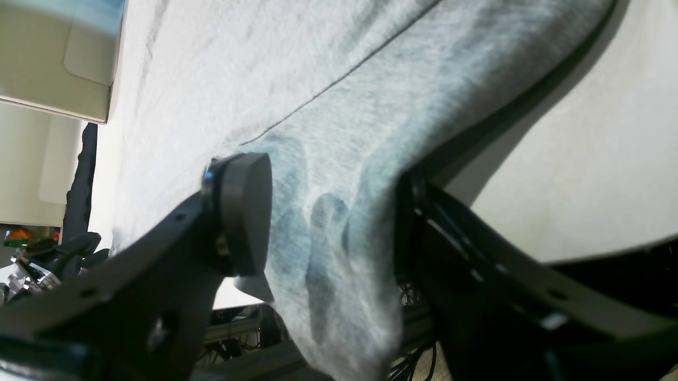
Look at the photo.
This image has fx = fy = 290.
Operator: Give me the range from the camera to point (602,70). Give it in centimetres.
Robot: 7.7
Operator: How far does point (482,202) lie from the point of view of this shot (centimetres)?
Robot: 9.1
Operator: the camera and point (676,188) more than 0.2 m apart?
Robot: No
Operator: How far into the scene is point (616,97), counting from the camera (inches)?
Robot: 2.9
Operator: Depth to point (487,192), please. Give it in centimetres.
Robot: 9.0
